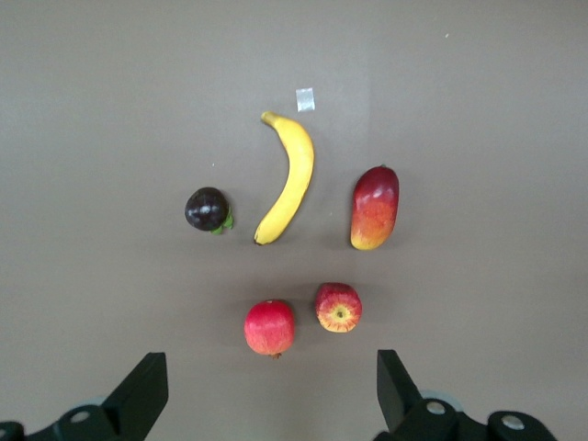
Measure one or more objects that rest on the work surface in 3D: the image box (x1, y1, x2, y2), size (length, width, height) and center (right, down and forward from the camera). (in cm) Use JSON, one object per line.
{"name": "red apple", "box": [315, 282, 362, 333], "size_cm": [6.5, 6.1, 6.5], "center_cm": [6.3, 12.2, 52.7]}
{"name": "red apple", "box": [243, 300, 295, 358], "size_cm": [7.2, 7.2, 6.6], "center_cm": [-3.5, 15.2, 53.3]}

